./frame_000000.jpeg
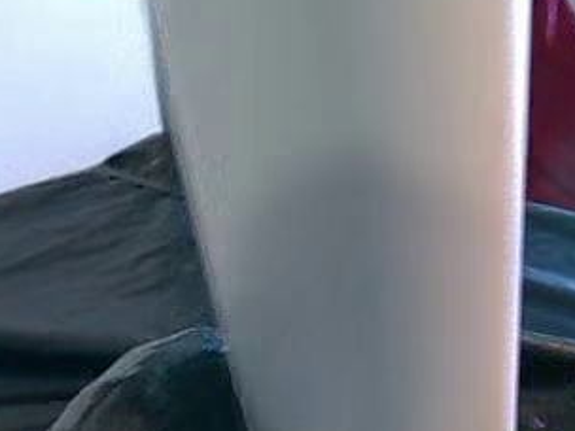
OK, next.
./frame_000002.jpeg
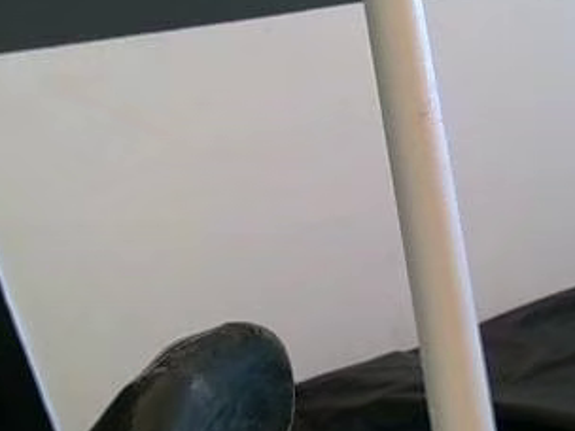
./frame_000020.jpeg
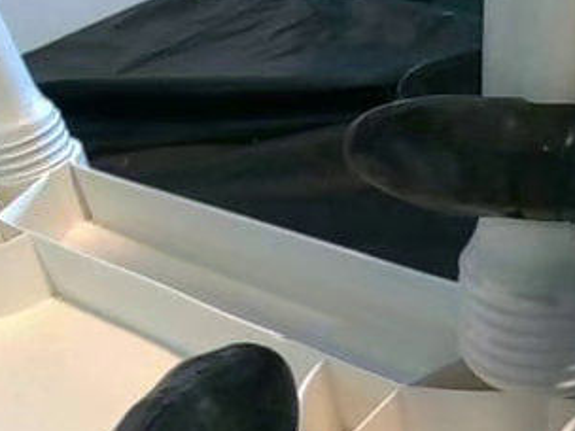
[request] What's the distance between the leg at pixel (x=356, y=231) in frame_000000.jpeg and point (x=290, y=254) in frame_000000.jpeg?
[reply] 7 millimeters.
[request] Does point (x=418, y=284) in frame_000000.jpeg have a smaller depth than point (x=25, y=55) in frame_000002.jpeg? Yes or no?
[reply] Yes.
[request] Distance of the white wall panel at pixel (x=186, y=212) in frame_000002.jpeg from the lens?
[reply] 663 millimeters.
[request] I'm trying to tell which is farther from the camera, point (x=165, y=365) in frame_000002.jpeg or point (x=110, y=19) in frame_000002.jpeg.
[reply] Point (x=110, y=19) in frame_000002.jpeg.
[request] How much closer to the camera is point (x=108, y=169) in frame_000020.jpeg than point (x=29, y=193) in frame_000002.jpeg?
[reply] 161 millimeters.
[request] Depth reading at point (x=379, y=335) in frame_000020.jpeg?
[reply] 270 millimeters.
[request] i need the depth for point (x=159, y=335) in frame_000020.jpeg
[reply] 302 millimeters.
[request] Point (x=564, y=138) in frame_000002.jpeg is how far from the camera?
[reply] 808 millimeters.
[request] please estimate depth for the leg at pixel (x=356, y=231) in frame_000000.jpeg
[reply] 64 millimeters.
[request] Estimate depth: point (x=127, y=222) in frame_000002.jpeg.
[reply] 647 millimeters.
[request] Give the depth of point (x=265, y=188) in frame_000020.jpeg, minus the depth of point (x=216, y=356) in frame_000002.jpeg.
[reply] 330 millimeters.
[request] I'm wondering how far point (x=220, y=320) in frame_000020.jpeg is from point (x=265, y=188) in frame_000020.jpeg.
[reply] 147 millimeters.
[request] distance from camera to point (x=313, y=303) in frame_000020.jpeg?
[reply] 294 millimeters.
